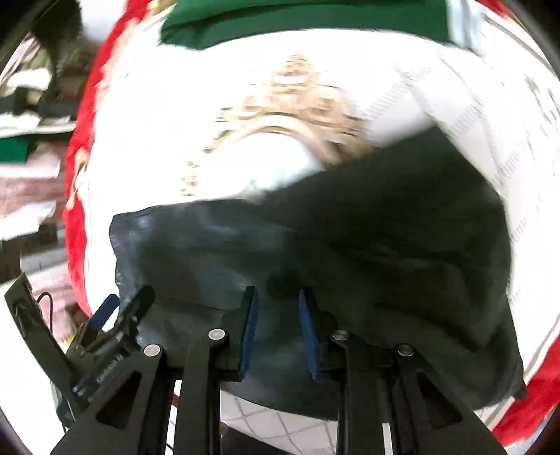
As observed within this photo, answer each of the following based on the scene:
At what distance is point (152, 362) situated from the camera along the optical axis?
0.206 feet

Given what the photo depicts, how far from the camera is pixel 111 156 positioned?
10.36 inches

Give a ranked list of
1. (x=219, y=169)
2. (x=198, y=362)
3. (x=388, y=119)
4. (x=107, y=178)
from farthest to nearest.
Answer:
(x=107, y=178) > (x=219, y=169) > (x=388, y=119) > (x=198, y=362)

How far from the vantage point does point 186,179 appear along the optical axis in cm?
21.3

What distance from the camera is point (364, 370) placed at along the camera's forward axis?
5.8cm

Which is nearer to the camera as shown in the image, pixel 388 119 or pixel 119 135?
pixel 388 119

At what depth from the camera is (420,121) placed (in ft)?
0.416

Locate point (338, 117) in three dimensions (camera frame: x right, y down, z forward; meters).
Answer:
(0.052, -0.099, 0.152)

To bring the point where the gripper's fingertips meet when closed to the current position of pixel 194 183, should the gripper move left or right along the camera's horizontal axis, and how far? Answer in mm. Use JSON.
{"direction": "left", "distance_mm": 86}

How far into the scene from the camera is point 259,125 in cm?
17.7

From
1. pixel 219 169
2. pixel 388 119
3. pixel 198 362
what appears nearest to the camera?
pixel 198 362

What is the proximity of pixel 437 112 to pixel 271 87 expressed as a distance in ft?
0.498

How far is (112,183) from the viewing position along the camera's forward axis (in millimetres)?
269

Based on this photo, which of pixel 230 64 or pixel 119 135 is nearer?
pixel 230 64

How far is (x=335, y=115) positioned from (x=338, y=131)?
0.015 metres

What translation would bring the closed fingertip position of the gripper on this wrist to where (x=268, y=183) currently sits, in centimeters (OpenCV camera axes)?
(-0.7, -8.3, 5.3)

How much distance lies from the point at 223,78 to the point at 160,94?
10.6cm

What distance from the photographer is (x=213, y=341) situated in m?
0.078

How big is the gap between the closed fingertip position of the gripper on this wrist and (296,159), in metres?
0.111

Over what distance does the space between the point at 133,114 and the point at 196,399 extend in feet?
1.161

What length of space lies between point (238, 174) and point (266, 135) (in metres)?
0.044

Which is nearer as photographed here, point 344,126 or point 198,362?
point 198,362

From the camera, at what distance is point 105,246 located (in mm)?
304

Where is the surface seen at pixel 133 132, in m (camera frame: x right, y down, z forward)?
(-0.209, -0.155, 0.237)

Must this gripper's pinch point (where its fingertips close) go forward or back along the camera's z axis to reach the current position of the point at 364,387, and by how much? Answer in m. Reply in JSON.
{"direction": "back", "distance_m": 0.078}

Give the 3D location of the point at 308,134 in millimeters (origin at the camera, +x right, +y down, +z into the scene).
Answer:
(27, -86, 164)

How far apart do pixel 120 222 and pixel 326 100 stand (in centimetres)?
29.7
